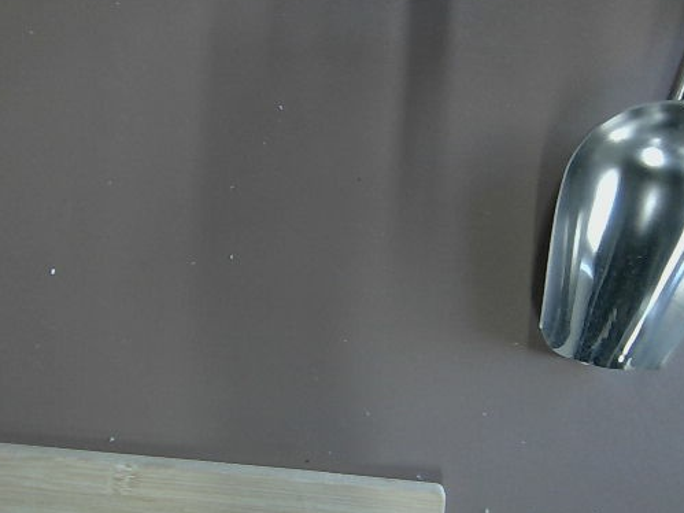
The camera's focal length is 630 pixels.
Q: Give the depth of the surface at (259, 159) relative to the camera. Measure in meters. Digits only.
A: 0.383
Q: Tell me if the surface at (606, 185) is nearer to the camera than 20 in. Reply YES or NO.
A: YES
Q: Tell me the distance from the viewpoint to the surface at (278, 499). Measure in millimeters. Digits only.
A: 362
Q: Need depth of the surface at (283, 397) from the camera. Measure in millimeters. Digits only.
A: 379
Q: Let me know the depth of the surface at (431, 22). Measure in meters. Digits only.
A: 0.379
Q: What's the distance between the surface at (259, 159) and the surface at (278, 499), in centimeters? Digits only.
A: 19.9
